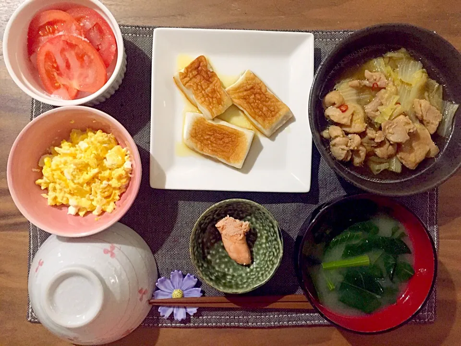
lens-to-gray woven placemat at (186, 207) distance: 48.3 cm.
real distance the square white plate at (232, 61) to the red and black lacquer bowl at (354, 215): 18.8 cm.
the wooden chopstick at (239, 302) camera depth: 47.1 cm.
